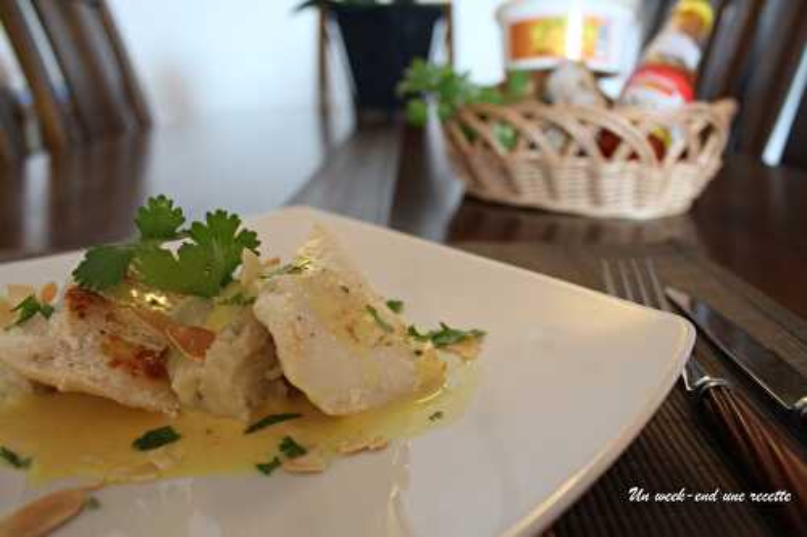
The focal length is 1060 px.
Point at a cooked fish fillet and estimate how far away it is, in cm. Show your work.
Location: (336, 333)
Opposite edges: (294, 270), (383, 403)
Size in the image = √((383 - 294)² + (403 - 270)²) = 160 px
Real size ≈ 7.1 cm
Distance from the camera = focal length · real size / size in the image = 1060 · 7.1 / 160 = 47.0 cm
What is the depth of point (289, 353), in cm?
44.9
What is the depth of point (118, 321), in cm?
49.3
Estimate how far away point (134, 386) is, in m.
0.467
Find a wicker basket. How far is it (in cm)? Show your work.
Location: (580, 158)
Opposite edges: (451, 155), (719, 158)
Size in the image = √((719 - 451)² + (158 - 155)²) = 268 px
Real size ≈ 21.1 cm
Distance from the camera = focal length · real size / size in the image = 1060 · 21.1 / 268 = 83.5 cm
